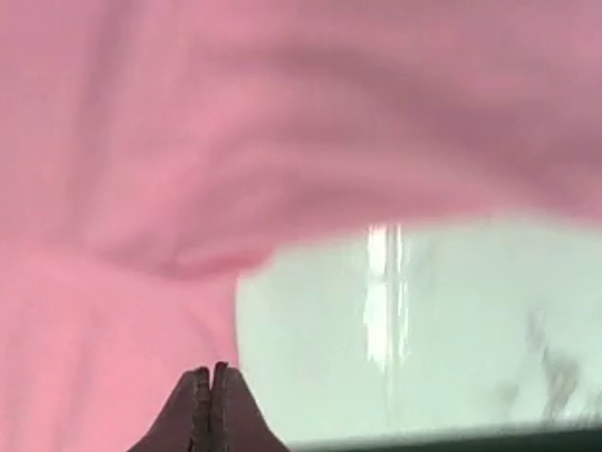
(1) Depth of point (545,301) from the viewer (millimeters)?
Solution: 303 mm
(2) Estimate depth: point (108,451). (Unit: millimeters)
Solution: 301 mm
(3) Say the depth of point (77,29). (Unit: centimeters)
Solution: 24.8 cm
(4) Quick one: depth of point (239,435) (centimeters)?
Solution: 10.3 cm
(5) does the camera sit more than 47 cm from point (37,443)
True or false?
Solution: False
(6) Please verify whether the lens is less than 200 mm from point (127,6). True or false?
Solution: False
